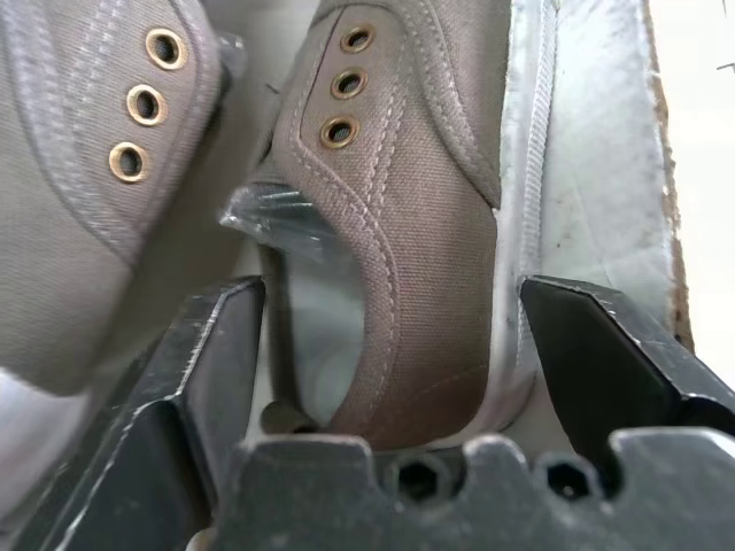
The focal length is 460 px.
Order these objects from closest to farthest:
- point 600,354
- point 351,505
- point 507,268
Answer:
point 351,505 → point 600,354 → point 507,268

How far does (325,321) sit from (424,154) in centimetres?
5.1

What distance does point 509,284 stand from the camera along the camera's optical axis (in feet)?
0.339

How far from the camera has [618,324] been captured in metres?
0.070

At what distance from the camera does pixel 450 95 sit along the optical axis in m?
0.095

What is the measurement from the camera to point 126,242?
0.336 ft

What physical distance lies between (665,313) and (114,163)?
4.54 inches

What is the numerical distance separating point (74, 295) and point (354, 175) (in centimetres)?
6.4

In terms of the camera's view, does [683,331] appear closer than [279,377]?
Yes

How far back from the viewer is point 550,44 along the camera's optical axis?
110 mm

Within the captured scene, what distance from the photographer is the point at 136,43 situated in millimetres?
99

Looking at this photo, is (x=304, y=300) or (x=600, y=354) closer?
(x=600, y=354)

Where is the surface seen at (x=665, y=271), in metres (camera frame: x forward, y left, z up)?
(0.086, -0.058, 0.001)

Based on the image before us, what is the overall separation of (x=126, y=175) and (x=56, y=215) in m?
0.016

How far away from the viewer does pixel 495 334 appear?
100 mm

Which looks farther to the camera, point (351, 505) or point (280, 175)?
point (280, 175)

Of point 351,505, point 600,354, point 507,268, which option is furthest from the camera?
point 507,268

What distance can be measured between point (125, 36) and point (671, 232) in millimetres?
120

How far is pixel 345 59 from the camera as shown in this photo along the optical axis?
10.2 centimetres

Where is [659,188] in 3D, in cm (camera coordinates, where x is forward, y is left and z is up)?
(8.8, -5.9, 1.7)

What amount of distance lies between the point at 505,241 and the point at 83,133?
0.093 metres

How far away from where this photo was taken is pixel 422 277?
0.296 ft

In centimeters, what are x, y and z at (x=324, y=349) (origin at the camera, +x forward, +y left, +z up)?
(11.9, 1.0, -2.0)
